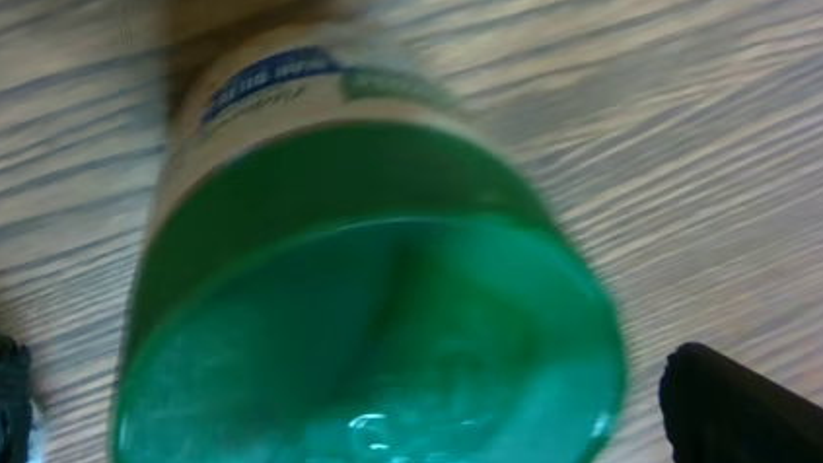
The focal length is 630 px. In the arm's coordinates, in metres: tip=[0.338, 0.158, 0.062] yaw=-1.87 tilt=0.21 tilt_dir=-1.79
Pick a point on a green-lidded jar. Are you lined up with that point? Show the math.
Green-lidded jar: pixel (368, 283)
Where the gripper would land: (360, 374)
Error right in the picture ~ -0.003 m
Error up in the picture ~ 0.029 m
Picture right, in the arm's axes = (cos(yaw), sin(yaw)) = (cos(-1.87), sin(-1.87)) = (-0.295, -0.956)
Picture up, in the arm's axes = (-sin(yaw), cos(yaw)) = (0.956, -0.295)
Move = error right * picture right + error up * picture up = -0.003 * (-0.295, -0.956) + 0.029 * (0.956, -0.295) = (0.029, -0.006) m
Target = tip + move = (0.338, 0.158) + (0.029, -0.006) = (0.367, 0.152) m
Distance to move = sqrt(0.029**2 + (-0.006)**2) = 0.030 m
Lined up (within 0.02 m)? 0.030 >= 0.02, so no
